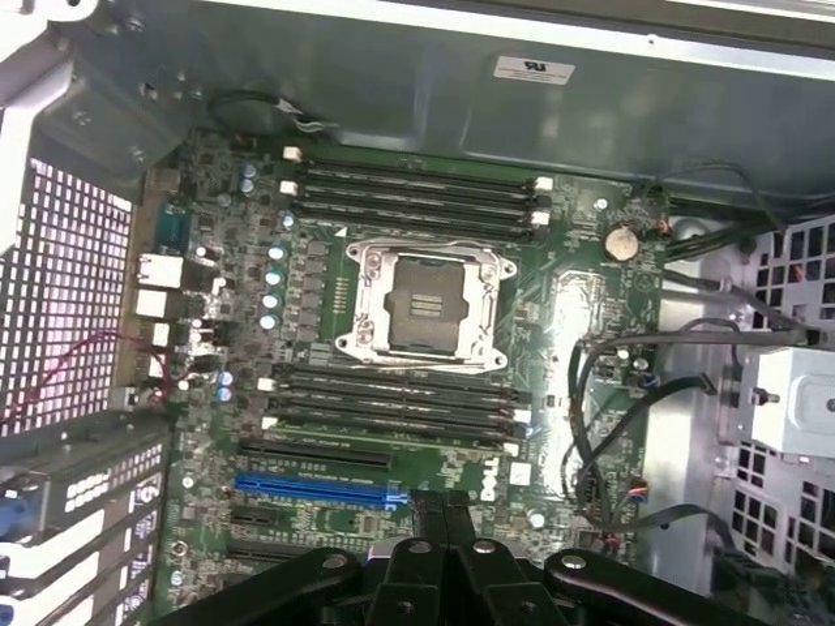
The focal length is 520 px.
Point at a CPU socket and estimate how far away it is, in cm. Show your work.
Location: (427, 296)
Endpoints: (356, 301), (496, 310)
Size in the image = sqrt((496 - 356)^2 + (310 - 301)^2) = 140 px
True size: about 8.4 cm
Distance = focal length * true size / size in the image = 520 * 8.4 / 140 = 31.2 cm
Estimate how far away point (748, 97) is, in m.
0.190
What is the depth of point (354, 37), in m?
0.183
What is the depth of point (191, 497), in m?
0.307
